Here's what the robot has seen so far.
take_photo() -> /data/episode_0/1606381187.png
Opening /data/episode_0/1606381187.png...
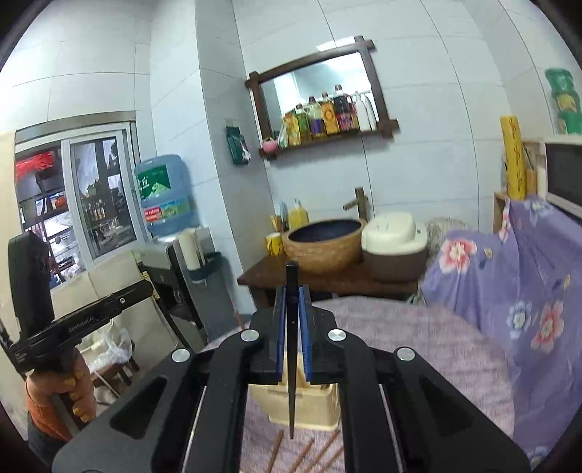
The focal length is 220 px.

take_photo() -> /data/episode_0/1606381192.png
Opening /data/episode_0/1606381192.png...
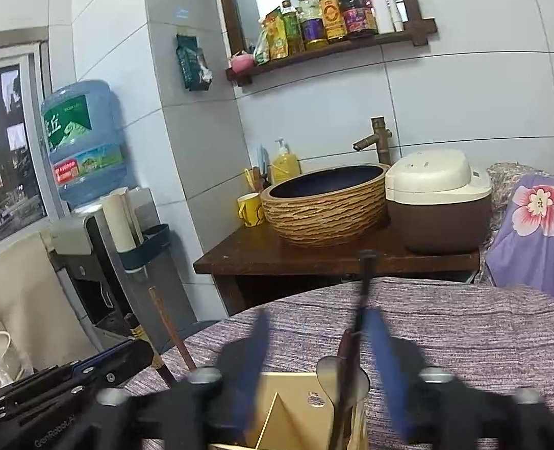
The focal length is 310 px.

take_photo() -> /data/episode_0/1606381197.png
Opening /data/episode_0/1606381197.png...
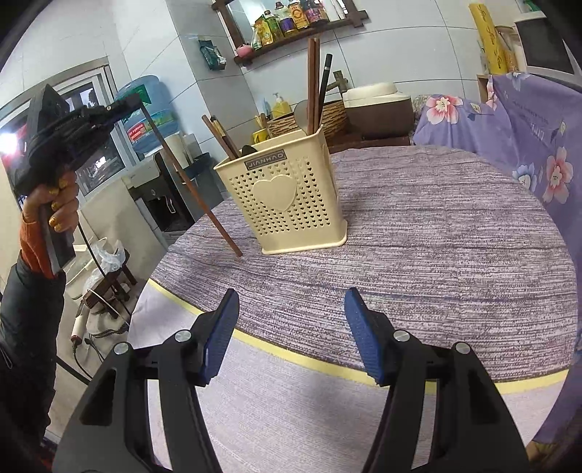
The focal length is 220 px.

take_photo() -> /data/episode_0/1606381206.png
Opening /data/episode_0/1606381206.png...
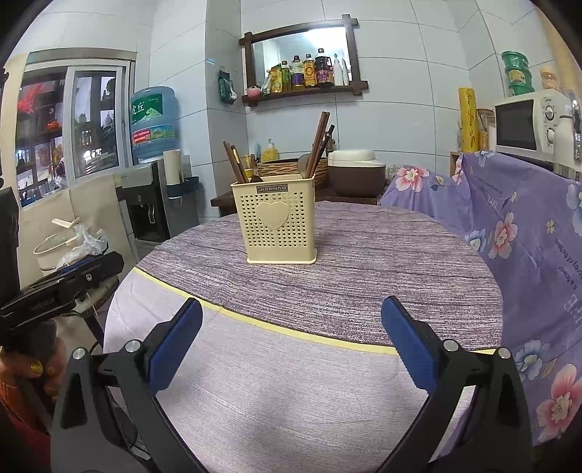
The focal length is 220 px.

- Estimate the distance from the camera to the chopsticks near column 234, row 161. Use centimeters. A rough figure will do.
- Its depth is about 41 cm.
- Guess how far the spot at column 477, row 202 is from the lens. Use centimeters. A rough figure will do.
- 69 cm.
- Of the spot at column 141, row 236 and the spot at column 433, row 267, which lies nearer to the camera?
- Closer: the spot at column 433, row 267
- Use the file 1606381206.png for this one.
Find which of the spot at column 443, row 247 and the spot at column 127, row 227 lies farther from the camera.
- The spot at column 127, row 227 sits farther back.
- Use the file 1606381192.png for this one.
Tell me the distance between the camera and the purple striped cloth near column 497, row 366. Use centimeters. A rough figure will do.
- Somewhere near 29 cm.
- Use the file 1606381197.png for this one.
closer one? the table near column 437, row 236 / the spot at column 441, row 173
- The table near column 437, row 236, I think.
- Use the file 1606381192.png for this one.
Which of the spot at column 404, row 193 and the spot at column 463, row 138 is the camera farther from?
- The spot at column 463, row 138 is further.
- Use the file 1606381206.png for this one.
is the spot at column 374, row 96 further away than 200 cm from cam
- no
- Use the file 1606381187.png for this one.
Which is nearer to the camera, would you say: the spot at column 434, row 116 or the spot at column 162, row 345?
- The spot at column 434, row 116 is closest.
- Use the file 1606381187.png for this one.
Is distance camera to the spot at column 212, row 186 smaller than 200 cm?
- yes
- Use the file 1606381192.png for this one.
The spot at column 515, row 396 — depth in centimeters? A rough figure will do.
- 6 cm or so.
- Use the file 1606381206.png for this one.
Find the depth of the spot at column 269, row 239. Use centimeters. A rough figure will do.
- Estimated at 40 cm.
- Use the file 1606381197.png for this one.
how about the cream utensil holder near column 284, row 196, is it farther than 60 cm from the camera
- no
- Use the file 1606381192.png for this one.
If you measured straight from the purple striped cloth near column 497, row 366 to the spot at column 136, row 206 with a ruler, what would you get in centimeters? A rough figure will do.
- Around 101 cm, point to point.
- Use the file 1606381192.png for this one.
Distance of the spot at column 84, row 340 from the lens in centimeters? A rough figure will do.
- Its depth is about 100 cm.
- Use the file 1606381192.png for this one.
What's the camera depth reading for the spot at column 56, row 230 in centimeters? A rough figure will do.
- Around 88 cm.
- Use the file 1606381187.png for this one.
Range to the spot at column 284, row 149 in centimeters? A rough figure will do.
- Estimated at 112 cm.
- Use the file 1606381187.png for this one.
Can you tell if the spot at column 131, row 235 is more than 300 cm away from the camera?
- no
